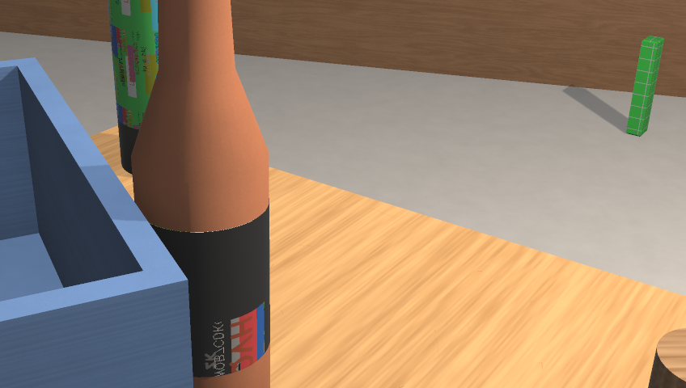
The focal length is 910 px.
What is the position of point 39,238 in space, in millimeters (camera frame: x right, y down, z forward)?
(-202, 29, 607)

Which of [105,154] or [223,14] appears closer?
[223,14]

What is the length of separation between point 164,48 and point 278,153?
6.395ft

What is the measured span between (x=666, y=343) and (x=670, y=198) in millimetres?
1825

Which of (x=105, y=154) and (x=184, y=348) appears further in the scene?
(x=105, y=154)

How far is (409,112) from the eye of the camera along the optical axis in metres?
2.610

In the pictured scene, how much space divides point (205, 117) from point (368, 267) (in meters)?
0.243

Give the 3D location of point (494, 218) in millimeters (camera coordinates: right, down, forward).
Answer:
(336, 55, 2019)

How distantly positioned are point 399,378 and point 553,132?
211.0 cm

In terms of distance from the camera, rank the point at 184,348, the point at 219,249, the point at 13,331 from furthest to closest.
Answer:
the point at 219,249 → the point at 184,348 → the point at 13,331

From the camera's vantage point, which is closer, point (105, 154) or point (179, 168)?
point (179, 168)

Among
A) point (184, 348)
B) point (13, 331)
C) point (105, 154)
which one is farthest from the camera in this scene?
point (105, 154)

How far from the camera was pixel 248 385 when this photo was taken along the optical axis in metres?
0.430

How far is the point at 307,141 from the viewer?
239.0cm

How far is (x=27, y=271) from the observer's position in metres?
0.568

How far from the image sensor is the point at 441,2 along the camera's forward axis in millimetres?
2844

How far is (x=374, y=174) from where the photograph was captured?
221.6cm

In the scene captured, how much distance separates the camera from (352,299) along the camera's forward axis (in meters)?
0.555

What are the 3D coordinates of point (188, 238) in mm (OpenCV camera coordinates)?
(-65, 19, 385)

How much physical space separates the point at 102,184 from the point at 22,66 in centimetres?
18.9

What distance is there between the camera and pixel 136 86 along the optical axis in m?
0.672

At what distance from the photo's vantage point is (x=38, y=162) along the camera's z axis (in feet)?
1.817

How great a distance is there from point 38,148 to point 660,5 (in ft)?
8.183
